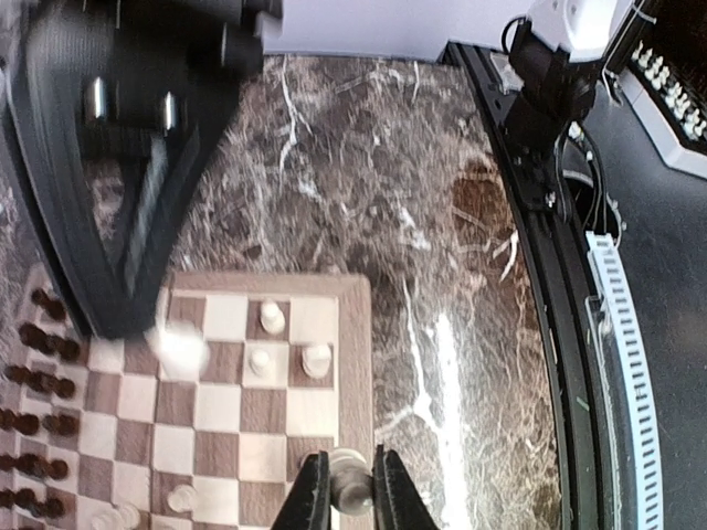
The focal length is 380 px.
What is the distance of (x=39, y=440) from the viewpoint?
0.633 feet

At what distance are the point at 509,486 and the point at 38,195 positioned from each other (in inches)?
12.32

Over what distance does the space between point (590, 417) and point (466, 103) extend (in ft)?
1.21

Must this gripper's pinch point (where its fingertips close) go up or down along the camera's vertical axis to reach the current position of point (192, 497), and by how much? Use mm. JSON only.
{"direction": "down", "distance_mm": 90}

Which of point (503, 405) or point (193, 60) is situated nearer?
point (193, 60)

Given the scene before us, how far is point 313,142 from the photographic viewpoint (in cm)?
36.2

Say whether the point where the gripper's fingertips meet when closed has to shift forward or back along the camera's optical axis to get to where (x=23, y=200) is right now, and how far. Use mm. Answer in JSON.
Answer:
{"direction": "back", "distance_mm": 23}

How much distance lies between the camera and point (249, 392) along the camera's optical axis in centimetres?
22.9

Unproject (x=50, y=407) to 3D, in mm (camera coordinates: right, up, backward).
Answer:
(-214, -103, -205)

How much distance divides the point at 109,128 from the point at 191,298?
192 millimetres

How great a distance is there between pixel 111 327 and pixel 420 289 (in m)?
0.25

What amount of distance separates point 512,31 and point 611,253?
13.55 inches

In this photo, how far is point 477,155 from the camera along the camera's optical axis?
0.38m

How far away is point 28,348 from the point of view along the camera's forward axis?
0.22 meters

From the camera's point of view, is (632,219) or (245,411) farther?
(632,219)

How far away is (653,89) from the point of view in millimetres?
423

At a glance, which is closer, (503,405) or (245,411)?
(245,411)

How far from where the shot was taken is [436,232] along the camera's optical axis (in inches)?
12.82

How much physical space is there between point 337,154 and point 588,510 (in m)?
0.40

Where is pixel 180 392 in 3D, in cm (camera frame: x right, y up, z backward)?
(-10.7, -8.2, -22.4)

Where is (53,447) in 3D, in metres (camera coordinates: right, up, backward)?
(-0.206, -0.129, -0.193)

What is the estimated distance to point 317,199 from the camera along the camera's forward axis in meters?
0.33

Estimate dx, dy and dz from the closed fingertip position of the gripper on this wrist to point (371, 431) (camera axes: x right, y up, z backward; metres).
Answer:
(0.015, -0.051, -0.134)

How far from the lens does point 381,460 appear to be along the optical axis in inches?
3.29

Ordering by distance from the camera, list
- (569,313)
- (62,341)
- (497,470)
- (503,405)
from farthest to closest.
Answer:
(569,313) → (503,405) → (497,470) → (62,341)

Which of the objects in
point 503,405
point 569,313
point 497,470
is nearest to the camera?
point 497,470

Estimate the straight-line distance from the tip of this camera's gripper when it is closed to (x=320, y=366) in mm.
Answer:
148
